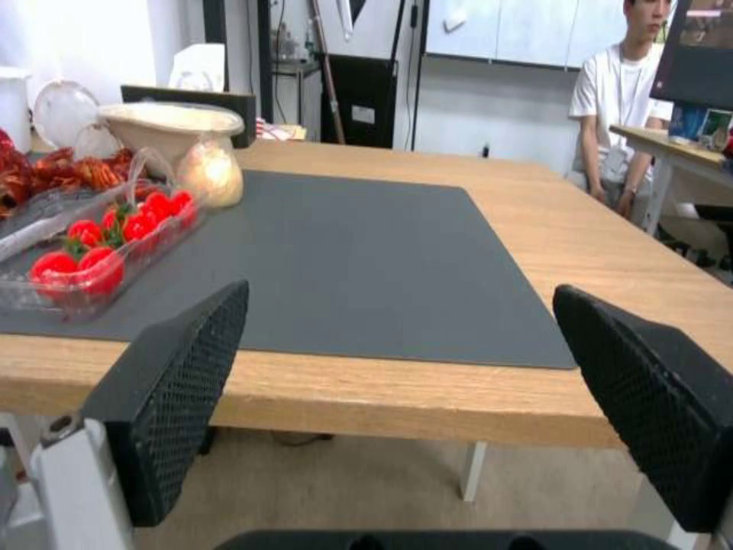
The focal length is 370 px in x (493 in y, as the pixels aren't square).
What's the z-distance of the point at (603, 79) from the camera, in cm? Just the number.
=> 166.0
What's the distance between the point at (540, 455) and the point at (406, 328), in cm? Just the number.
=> 115.3
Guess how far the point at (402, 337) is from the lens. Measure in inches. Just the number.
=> 10.4
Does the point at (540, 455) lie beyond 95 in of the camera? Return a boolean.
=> False
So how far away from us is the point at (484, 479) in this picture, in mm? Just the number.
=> 1125
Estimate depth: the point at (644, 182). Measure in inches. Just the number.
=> 64.7
